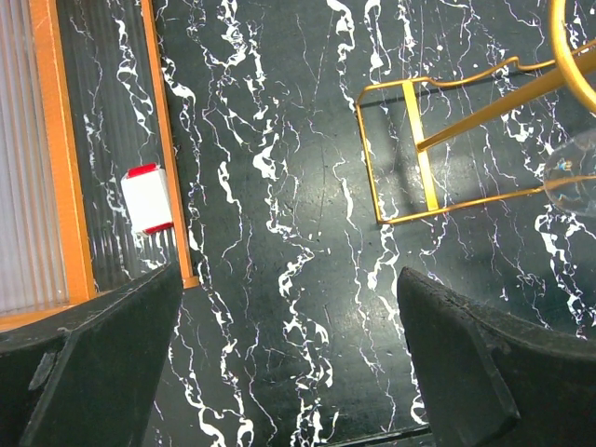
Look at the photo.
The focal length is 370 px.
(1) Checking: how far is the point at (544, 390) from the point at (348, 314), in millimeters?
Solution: Best guess: 392mm.
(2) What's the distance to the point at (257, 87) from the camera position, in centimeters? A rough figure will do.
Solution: Its depth is about 45cm.
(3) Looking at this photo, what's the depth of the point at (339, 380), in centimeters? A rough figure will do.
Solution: The camera is 44cm from the point at (339, 380).
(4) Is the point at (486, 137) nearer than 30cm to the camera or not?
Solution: no
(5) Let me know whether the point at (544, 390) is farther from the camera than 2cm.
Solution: yes
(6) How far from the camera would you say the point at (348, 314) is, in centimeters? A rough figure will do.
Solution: Somewhere near 44cm.
